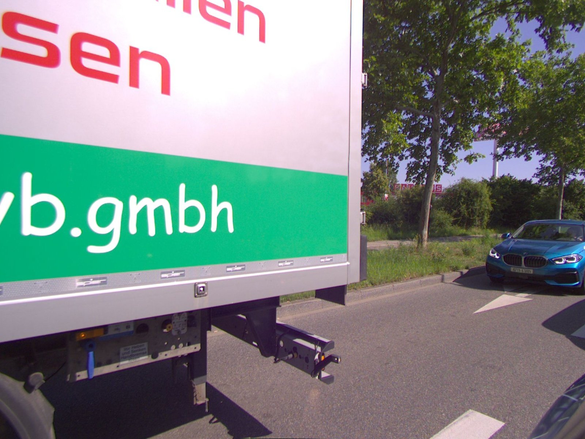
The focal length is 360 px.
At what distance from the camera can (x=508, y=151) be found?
72.3 feet

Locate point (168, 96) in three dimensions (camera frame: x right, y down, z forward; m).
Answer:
(-0.50, -0.48, 1.43)

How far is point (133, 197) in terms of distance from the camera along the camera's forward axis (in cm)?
137

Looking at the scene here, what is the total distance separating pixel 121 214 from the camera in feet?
4.40

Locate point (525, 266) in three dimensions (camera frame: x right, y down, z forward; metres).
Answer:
(4.74, 0.92, 7.57)

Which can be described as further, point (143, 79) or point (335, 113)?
point (335, 113)

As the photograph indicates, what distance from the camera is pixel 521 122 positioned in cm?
2102

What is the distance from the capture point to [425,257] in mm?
9788

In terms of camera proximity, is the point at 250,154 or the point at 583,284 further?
the point at 583,284

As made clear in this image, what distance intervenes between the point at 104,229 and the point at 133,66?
593 millimetres

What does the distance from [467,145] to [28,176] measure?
586 inches

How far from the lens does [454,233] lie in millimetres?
25438

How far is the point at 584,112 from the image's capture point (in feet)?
60.0

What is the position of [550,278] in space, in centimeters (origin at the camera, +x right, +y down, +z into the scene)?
(502, 111, 726)

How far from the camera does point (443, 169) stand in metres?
13.8

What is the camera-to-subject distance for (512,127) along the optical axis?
68.6 feet

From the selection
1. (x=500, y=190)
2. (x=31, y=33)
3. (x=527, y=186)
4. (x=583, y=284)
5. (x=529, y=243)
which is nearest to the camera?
(x=31, y=33)

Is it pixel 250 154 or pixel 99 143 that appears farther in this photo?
pixel 250 154

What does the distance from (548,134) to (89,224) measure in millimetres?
23403

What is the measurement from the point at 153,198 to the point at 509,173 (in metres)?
41.7

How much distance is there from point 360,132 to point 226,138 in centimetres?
114

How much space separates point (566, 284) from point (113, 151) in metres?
8.54

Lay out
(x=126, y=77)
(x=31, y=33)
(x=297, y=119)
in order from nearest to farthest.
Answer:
1. (x=31, y=33)
2. (x=126, y=77)
3. (x=297, y=119)
